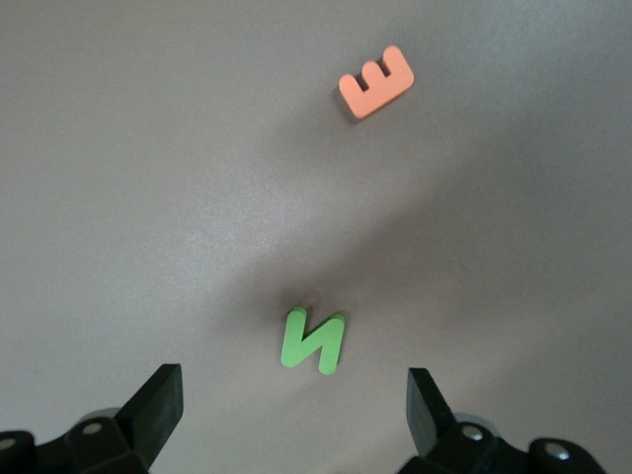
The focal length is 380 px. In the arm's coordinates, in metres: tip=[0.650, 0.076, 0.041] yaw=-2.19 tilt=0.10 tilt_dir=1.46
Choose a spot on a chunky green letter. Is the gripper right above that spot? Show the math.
Chunky green letter: pixel (326, 336)
Where the gripper would land: (305, 348)
Gap right in the picture ≈ 0.011 m
Gap up in the picture ≈ 0.008 m
Picture right, in the arm's axes = (cos(yaw), sin(yaw)) = (cos(-2.19), sin(-2.19)) = (-0.580, -0.814)
Picture up, in the arm's axes = (-sin(yaw), cos(yaw)) = (0.814, -0.580)
Move = gap right × picture right + gap up × picture up = 0.011 × (-0.580, -0.814) + 0.008 × (0.814, -0.580) = (0.000, -0.014) m
New position = tip + move = (0.650, 0.076) + (0.000, -0.014) = (0.650, 0.062) m
Distance to move = √(0.000² + (-0.014)²) = 0.014 m
Lined up (within 0.02 m)? 0.014 < 0.02, so yes
